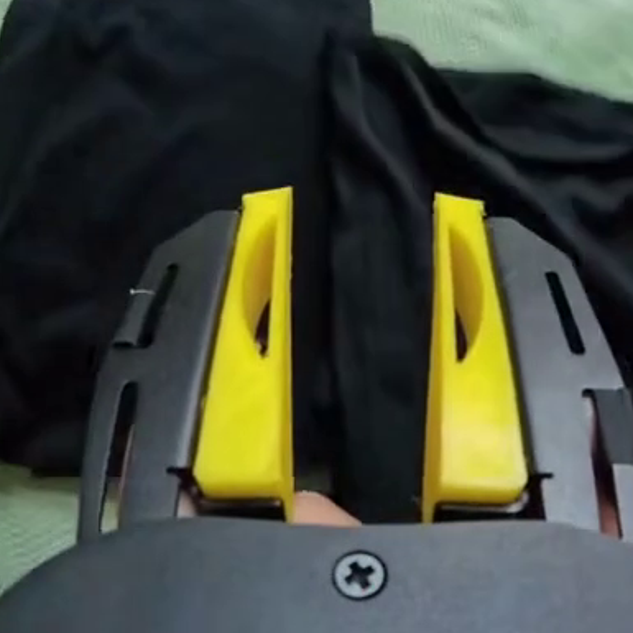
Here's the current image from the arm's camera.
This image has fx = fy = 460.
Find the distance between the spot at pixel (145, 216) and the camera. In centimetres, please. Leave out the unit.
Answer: 29.7
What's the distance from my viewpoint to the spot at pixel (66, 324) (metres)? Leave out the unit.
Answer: 0.284
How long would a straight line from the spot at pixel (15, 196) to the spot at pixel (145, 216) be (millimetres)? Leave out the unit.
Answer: 93
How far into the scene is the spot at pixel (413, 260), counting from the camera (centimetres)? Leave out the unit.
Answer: 33.1
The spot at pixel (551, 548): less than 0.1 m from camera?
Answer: yes
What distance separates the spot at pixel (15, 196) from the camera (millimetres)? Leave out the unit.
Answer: 273
